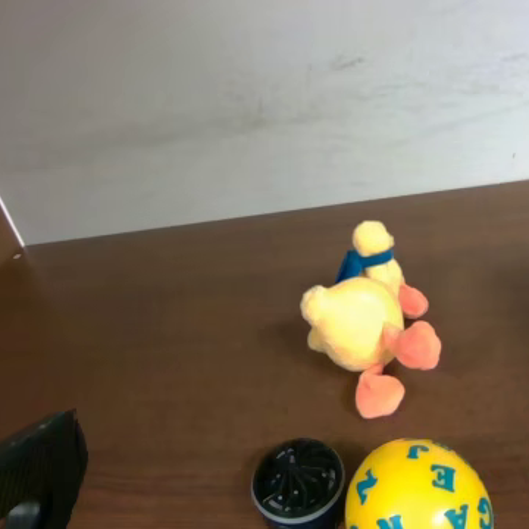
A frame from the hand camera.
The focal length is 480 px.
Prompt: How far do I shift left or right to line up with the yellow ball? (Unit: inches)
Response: 1.8 right

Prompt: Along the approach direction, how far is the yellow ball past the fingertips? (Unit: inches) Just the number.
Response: 2.9

